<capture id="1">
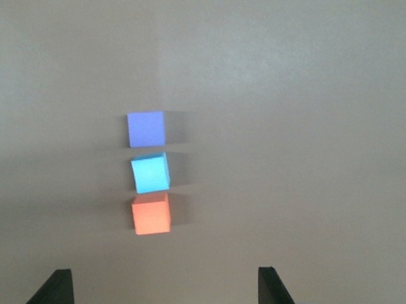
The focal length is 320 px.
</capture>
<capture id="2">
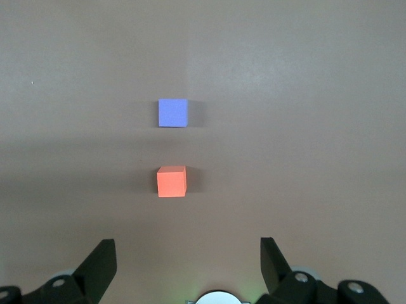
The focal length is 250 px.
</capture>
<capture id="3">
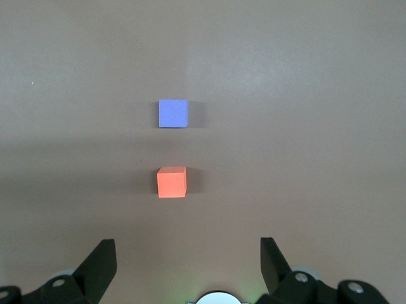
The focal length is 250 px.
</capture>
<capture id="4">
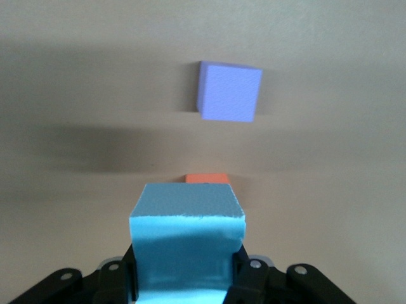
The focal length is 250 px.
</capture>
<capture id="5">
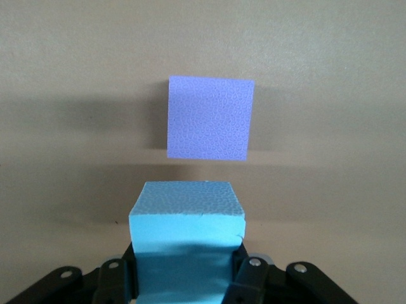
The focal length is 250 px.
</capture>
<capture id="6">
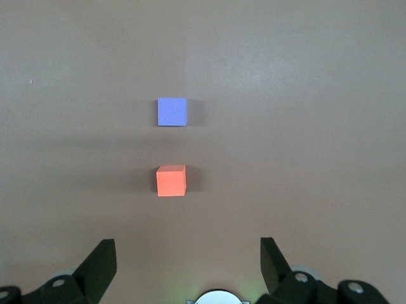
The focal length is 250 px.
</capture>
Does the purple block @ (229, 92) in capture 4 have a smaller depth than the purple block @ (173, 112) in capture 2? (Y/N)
Y
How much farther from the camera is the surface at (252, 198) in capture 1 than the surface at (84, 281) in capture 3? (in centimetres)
53.3
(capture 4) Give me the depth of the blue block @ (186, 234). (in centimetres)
12.6
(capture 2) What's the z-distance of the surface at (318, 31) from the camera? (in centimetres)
55.2
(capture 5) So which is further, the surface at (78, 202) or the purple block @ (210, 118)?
surface at (78, 202)
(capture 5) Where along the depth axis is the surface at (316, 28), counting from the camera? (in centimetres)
21.7
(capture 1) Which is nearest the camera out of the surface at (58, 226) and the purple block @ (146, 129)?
purple block @ (146, 129)
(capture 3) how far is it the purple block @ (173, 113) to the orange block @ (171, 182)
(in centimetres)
15.9
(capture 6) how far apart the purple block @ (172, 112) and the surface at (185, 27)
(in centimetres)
19.8
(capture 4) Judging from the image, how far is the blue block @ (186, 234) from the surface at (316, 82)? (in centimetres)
29.9
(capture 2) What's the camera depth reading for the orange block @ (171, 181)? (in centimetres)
56.9
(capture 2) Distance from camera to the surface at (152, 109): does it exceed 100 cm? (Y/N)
N
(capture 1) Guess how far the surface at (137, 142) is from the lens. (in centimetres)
55.3
